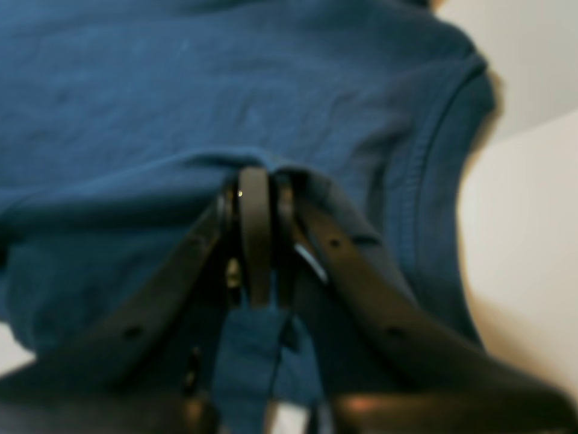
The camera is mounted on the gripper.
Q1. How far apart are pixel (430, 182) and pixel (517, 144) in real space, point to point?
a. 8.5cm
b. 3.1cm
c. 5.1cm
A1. c

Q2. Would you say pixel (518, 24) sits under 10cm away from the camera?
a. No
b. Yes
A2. a

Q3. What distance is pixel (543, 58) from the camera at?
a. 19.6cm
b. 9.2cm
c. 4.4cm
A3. a

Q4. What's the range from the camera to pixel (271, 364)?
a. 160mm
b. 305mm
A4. a

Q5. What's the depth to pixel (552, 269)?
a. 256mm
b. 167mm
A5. b

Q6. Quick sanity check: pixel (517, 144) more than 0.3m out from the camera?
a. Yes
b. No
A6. b

